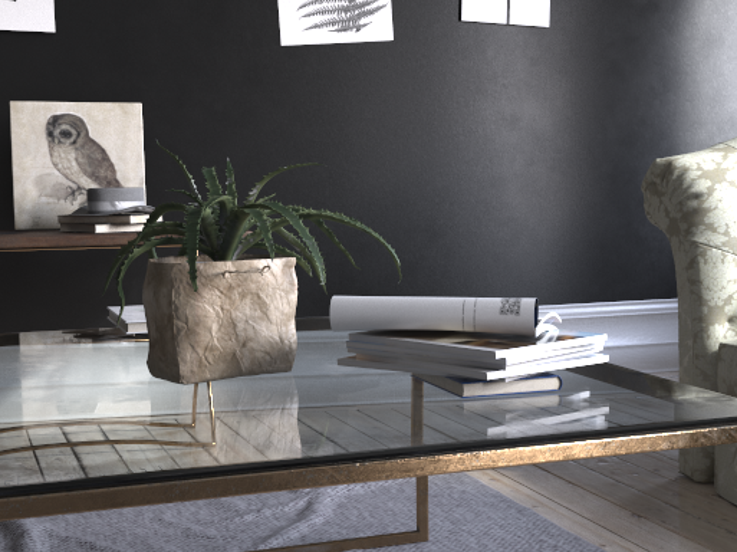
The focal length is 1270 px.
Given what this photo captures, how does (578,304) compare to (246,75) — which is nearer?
(246,75)

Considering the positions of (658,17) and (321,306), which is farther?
(658,17)

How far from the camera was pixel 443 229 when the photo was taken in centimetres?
530

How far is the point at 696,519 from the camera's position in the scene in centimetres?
323

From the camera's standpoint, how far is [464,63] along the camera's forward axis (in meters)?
5.28

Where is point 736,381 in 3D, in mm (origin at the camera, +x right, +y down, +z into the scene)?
(1002, 289, 3403)

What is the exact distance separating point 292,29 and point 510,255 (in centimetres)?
131

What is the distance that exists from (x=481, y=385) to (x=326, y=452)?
0.40 meters

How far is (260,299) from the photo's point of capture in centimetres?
208

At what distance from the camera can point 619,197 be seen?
18.2 feet

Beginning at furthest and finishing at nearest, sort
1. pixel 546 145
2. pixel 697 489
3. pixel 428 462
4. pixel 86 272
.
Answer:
pixel 546 145 > pixel 86 272 > pixel 697 489 > pixel 428 462

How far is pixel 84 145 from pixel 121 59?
477 millimetres

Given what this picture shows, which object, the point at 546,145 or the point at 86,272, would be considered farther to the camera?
the point at 546,145

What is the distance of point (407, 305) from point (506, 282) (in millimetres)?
3508

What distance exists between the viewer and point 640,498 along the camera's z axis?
346cm

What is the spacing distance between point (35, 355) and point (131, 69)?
2.64 m

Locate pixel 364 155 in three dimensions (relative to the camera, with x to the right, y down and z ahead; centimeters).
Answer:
(-1, -48, 517)

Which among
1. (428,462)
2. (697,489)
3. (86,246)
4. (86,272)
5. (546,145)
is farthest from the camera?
(546,145)

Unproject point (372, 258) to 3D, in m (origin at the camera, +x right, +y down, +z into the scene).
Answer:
(0.02, -0.07, 5.21)

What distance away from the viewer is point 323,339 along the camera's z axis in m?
2.56

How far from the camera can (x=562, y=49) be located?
5.41 metres

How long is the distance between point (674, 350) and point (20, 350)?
3.74 m

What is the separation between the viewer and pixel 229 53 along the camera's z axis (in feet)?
16.3
